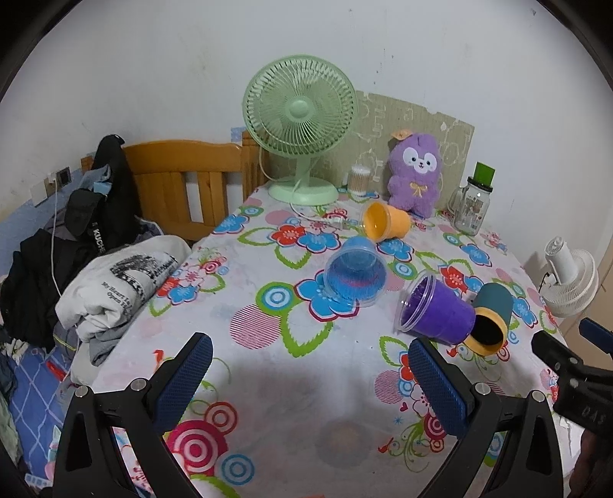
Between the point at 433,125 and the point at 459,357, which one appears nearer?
the point at 459,357

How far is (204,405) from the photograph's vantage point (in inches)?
6.67

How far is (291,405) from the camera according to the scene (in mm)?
183

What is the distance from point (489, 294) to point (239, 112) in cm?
71.4

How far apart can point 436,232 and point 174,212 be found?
0.83m

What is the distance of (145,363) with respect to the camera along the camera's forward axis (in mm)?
188

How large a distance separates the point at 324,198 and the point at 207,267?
32.4 centimetres

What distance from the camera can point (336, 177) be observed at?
2.066ft

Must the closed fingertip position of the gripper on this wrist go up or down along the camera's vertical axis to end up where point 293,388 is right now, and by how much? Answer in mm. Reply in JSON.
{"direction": "down", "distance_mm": 76}

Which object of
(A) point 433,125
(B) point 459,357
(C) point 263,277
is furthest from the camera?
(A) point 433,125

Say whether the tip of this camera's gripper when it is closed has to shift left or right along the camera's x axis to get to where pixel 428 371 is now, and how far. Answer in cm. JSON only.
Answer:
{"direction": "right", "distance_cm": 5.3}

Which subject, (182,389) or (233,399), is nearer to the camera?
(182,389)

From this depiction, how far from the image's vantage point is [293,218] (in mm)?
457

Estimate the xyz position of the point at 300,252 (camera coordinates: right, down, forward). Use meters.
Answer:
(-0.012, -0.023, 0.368)

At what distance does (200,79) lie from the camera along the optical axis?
48.0 centimetres

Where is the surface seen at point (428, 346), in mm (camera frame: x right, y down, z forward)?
(56, 37, 96)

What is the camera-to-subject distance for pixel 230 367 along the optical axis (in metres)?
0.21

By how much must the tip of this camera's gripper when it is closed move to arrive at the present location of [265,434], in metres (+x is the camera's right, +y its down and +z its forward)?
(-0.035, 0.104, 0.027)

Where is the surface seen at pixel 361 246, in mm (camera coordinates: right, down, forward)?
(59, -23, 255)

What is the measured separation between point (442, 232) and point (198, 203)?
751mm

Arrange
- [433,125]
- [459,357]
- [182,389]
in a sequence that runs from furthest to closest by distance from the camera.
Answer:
[433,125], [459,357], [182,389]

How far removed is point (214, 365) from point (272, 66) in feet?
1.56

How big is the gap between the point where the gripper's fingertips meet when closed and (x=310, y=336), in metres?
0.12

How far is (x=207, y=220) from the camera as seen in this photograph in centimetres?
74.8

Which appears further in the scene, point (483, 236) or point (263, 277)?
point (483, 236)

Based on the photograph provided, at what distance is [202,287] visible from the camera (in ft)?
0.94

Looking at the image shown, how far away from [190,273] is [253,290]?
10.0cm
